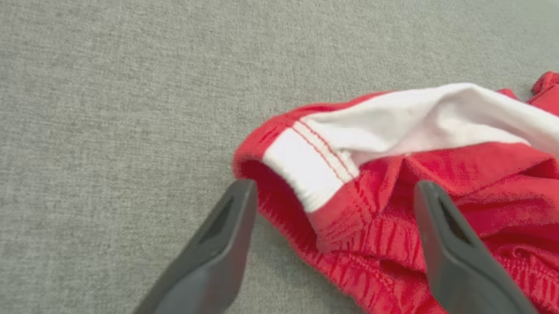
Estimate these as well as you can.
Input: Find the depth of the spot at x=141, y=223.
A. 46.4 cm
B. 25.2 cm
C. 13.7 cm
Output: C
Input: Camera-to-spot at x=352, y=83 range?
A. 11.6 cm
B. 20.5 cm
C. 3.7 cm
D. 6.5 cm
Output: B
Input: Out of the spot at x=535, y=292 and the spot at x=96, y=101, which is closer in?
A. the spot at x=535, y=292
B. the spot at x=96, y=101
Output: A
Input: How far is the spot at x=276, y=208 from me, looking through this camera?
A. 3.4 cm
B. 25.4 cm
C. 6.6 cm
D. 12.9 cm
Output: D
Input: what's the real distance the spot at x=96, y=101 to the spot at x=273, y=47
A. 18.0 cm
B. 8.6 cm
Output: B
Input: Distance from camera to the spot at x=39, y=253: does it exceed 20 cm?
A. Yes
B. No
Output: B
